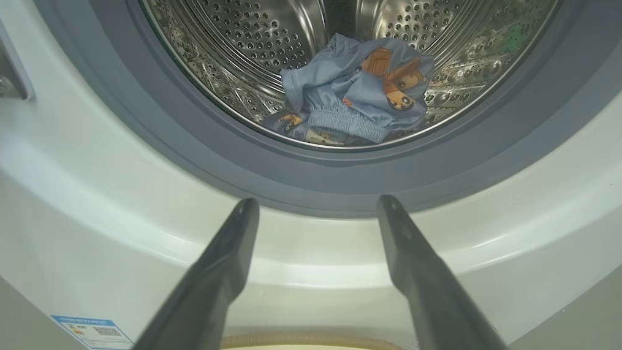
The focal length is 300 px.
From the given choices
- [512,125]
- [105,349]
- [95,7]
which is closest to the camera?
[95,7]

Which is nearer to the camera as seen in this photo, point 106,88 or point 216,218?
point 106,88

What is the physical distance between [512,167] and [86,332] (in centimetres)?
42.2

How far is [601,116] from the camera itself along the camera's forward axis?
0.533ft

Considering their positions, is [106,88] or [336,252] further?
[336,252]

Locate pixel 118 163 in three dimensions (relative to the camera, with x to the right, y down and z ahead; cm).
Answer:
(-11.6, -0.7, 18.5)

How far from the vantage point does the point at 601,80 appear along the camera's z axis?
0.154 m

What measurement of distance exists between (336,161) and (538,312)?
0.278 meters

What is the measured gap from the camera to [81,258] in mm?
235

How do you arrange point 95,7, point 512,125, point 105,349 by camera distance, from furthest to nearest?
point 105,349, point 512,125, point 95,7

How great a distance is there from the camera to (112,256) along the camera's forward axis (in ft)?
0.767

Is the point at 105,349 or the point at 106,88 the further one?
the point at 105,349

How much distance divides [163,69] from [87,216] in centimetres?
11.0

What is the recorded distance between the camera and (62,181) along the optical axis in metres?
0.191

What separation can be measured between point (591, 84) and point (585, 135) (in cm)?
3.2

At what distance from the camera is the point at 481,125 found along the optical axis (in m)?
0.218

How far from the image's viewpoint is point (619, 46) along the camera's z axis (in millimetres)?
142

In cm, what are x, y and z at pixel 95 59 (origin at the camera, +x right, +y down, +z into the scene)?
(-11.1, -6.0, 15.2)

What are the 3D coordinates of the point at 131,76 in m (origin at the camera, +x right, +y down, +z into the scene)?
(-0.102, -0.056, 0.168)

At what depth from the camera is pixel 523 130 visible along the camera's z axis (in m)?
0.192

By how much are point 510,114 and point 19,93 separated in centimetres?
29.2

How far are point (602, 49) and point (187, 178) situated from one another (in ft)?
0.847

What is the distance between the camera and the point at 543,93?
182 mm
